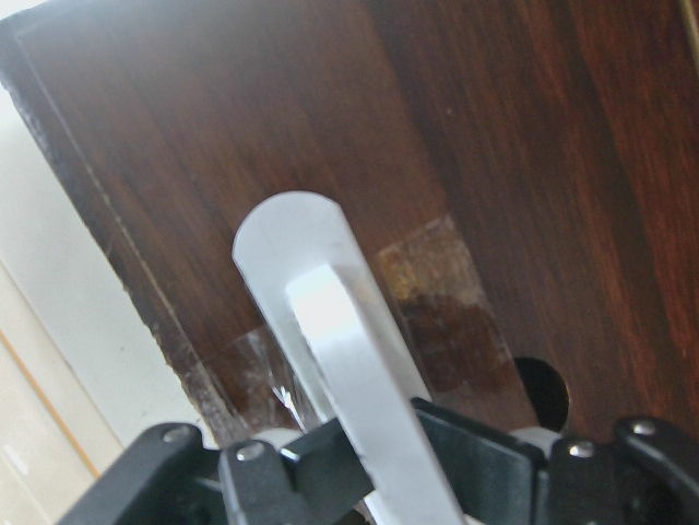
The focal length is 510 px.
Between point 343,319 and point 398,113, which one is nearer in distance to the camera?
point 343,319

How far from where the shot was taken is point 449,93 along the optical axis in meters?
0.152

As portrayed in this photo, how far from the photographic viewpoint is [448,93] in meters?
0.152

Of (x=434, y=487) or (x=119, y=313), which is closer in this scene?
(x=434, y=487)

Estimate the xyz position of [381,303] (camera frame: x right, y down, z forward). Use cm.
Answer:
(0.7, 1.3, 15.4)

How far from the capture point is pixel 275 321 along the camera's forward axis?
0.491ft

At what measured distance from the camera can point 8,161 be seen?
0.143 metres

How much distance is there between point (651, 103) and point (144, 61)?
0.152 meters

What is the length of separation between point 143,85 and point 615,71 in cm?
13.9

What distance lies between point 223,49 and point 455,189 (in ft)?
0.256

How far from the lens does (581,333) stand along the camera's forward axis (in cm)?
17.4

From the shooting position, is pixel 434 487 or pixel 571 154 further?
pixel 571 154

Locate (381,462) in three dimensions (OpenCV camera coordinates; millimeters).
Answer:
(6, 49, 124)

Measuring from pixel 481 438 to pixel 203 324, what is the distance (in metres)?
0.085

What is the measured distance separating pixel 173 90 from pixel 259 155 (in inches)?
1.12

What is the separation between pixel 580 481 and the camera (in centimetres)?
9.0

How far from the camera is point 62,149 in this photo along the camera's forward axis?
0.453 ft

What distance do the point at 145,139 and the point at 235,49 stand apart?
35 mm

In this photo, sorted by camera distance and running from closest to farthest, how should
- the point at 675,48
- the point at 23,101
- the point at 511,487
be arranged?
the point at 511,487 < the point at 23,101 < the point at 675,48

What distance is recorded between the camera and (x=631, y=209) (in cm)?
16.8

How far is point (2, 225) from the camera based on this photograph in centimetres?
14.5

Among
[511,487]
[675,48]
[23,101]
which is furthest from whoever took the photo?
[675,48]

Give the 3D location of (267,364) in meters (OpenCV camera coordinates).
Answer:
(-0.028, 0.032, 0.157)
